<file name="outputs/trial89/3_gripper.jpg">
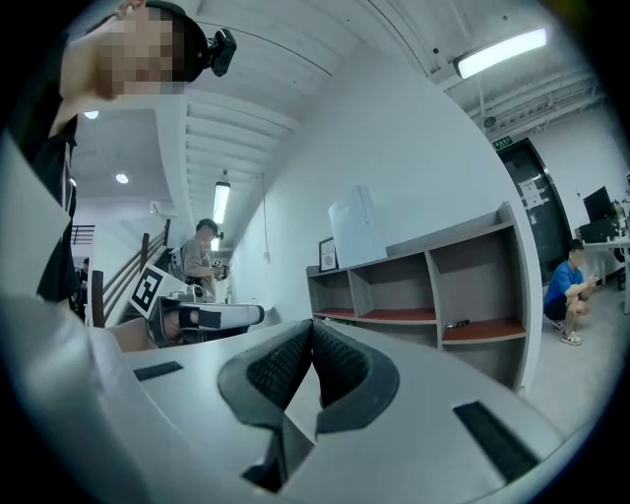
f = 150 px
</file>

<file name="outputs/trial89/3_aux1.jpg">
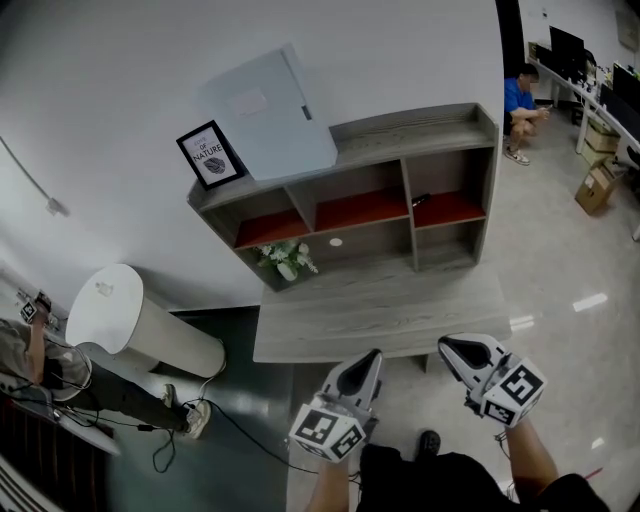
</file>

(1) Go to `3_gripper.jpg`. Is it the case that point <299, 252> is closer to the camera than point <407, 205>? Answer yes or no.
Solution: no
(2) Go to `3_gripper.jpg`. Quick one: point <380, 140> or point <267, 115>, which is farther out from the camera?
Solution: point <267, 115>
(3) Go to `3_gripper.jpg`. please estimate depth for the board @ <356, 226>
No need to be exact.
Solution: 24 in
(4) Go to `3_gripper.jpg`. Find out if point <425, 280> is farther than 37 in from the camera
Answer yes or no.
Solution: no
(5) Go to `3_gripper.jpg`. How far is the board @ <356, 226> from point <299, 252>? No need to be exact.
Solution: 26 in
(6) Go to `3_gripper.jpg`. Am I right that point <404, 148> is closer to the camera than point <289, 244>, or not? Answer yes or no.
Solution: yes
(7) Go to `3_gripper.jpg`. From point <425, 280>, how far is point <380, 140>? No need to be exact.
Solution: 27 in
